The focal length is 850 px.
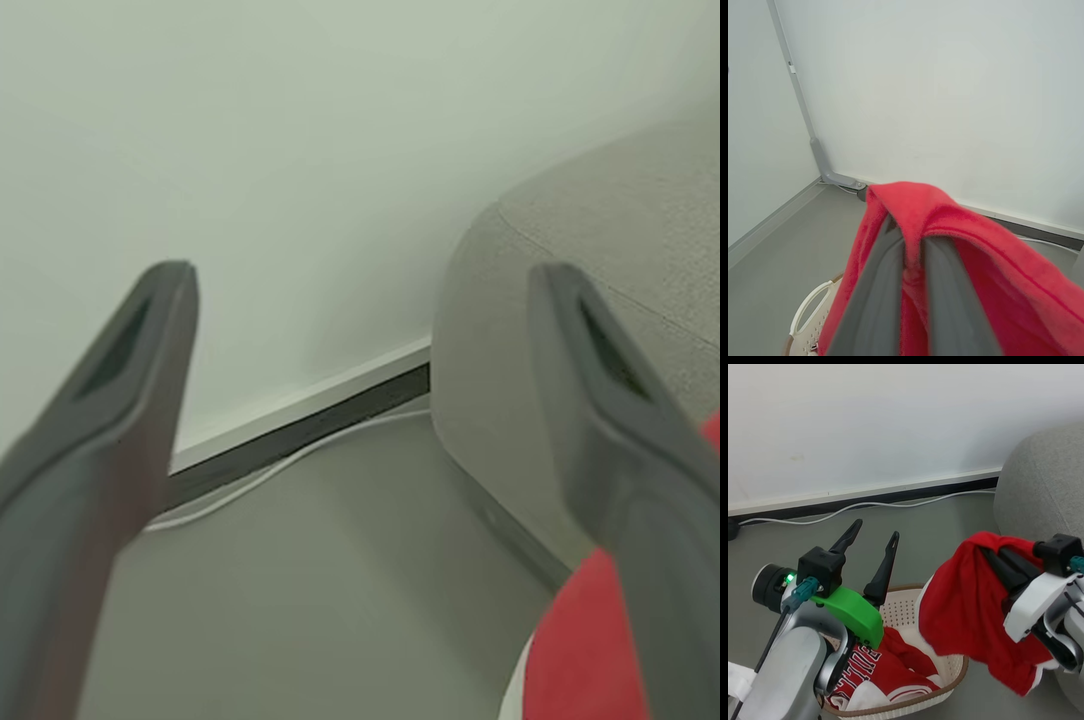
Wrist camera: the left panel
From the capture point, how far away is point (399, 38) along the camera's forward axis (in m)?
0.66

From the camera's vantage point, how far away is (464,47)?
27.67 inches

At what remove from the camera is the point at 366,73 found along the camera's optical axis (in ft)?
2.17

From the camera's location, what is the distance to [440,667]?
2.122 feet

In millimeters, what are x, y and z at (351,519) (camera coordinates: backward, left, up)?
(-758, 8, -138)

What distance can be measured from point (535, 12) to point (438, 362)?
33.9 cm

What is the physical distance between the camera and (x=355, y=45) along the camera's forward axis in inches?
25.19

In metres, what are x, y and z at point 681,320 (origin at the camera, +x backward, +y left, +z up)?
(-0.480, -0.182, 0.023)

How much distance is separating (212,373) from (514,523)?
0.28 m

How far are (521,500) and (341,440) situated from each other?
0.26 m

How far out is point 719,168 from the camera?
0.56 metres

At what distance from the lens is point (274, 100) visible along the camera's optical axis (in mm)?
624

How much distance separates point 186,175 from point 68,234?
97 mm

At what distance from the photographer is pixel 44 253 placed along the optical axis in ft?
1.91

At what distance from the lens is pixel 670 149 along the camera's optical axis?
23.73 inches

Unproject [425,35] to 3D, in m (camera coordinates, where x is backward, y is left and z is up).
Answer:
(-0.673, -0.055, 0.271)
